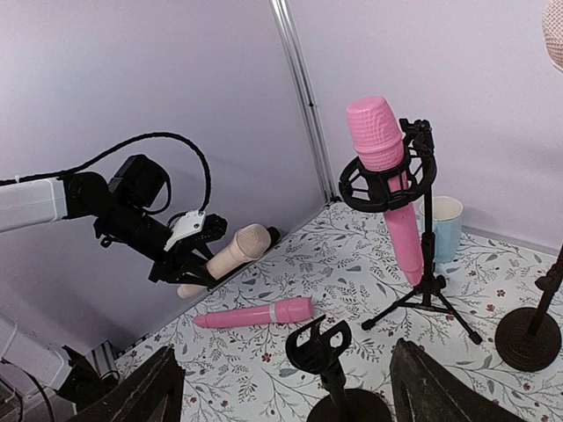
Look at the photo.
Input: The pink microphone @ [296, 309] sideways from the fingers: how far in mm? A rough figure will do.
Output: Should be 23 millimetres to the right.
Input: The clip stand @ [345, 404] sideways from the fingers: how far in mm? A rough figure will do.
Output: Should be 70 millimetres to the right.
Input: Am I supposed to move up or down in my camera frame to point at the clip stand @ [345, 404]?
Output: Shift down, then it points at the clip stand @ [345, 404].
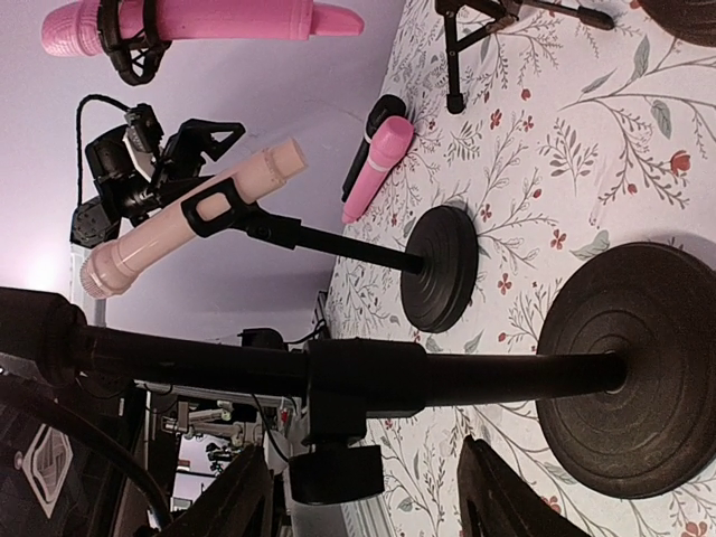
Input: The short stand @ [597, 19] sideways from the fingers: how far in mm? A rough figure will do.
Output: Should be 138 millimetres to the right.
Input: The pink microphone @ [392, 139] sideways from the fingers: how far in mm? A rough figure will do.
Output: Should be 39 millimetres to the right.
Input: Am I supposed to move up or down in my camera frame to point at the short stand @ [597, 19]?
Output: Shift up, then it points at the short stand @ [597, 19].
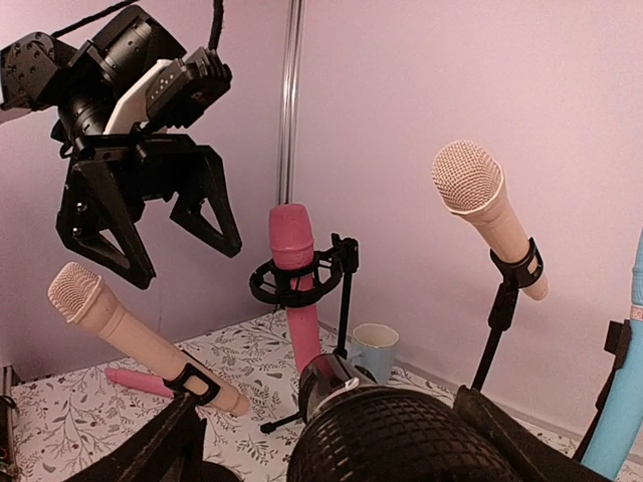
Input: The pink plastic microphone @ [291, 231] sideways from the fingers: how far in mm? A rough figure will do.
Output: Should be 29 millimetres to the left.
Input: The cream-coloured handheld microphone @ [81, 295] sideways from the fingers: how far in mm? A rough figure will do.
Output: Should be 189 millimetres to the left.
